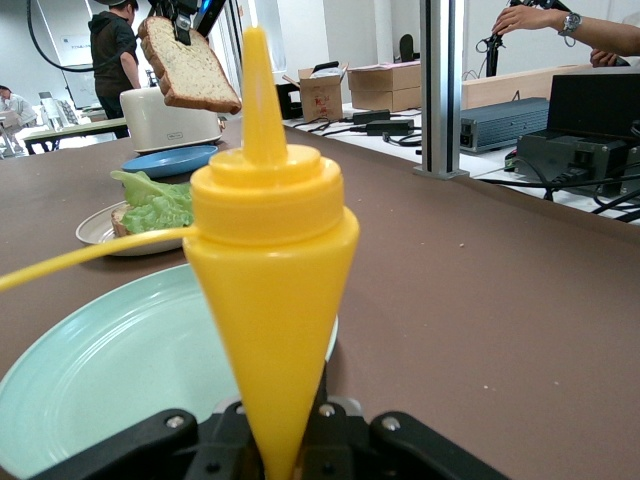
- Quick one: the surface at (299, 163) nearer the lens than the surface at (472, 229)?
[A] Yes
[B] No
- [A] Yes
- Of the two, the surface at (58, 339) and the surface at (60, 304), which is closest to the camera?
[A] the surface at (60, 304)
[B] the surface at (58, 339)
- [B] the surface at (58, 339)
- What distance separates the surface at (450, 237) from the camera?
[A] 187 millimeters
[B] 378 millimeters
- [B] 378 millimeters
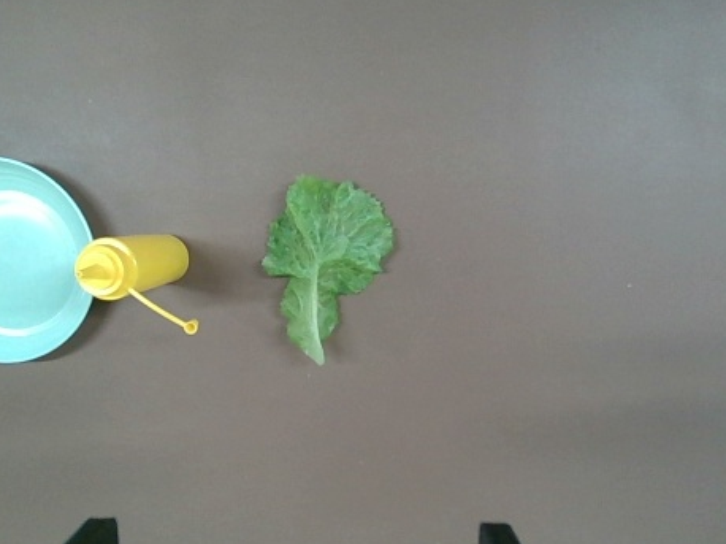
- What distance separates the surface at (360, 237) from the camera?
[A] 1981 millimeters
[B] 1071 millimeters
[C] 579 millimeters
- [C] 579 millimeters
